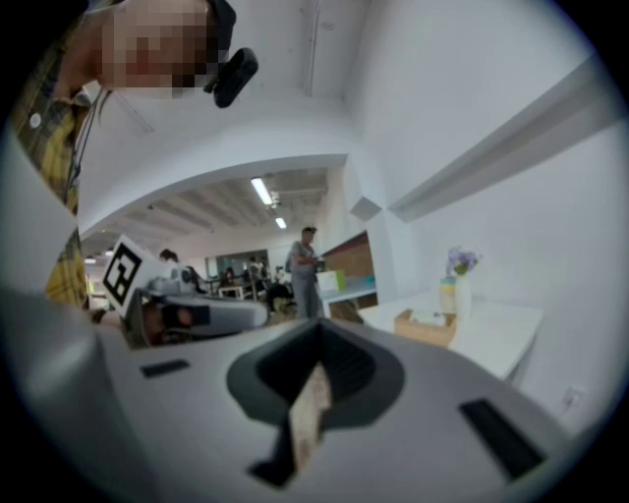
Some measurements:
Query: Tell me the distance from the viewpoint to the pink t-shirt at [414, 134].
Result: I'd need a view that shows the pink t-shirt, and this one doesn't.
